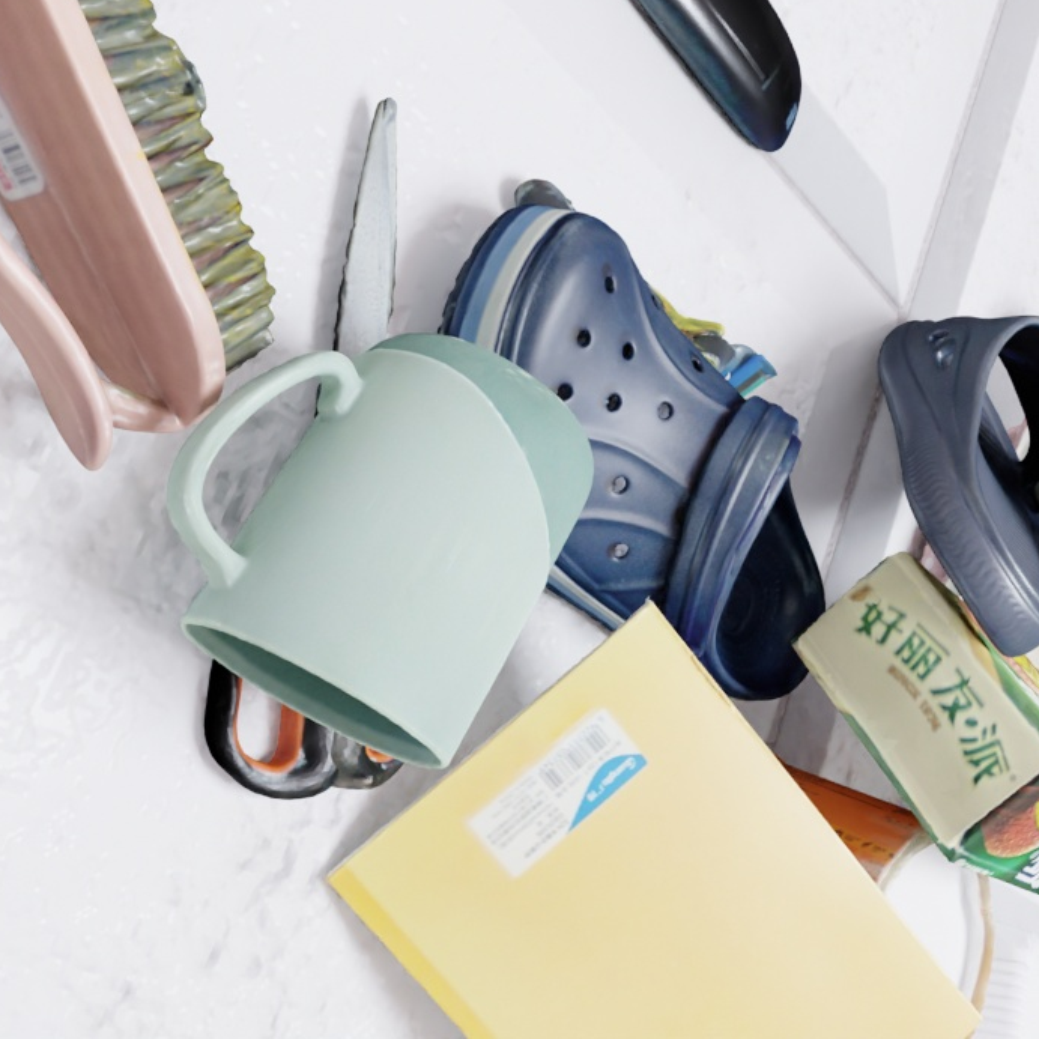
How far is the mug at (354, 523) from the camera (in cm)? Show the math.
Endpoints: (474, 345), (282, 704)
Actual size ~ 11.7 cm
Size in pixels = sqrt((474 - 282)**2 + (704 - 345)**2) = 407 px
Focal length ~ 1380 px
Depth = focal length * actual size / size in pixels = 1380 * 11.7 / 407 = 39.7 cm
